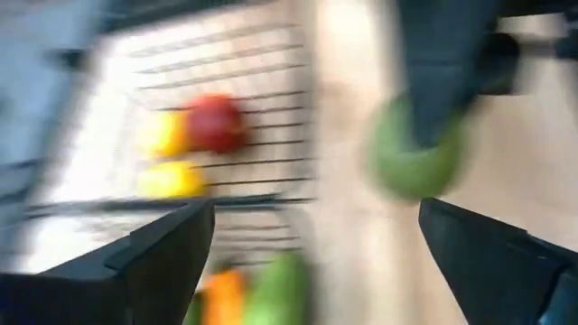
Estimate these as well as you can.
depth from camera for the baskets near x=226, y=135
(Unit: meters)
The camera is 0.339m from the baskets near x=226, y=135.
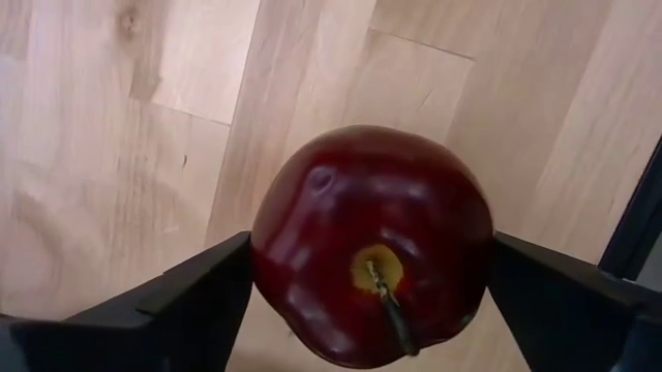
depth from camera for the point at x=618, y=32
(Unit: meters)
The camera is 0.135m from the point at x=618, y=32.
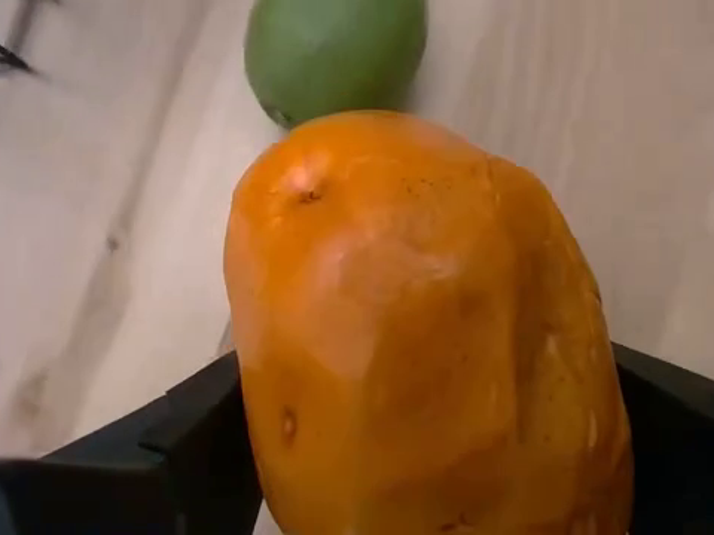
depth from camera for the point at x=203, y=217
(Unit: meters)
The camera is 0.157m from the point at x=203, y=217.
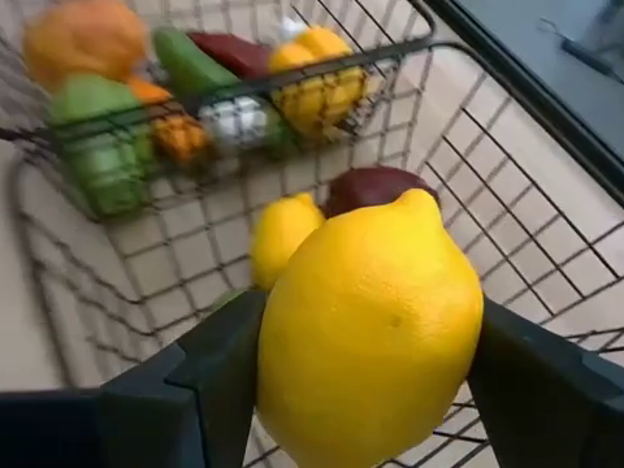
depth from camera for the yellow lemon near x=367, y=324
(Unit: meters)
The camera is 0.081m from the yellow lemon near x=367, y=324.
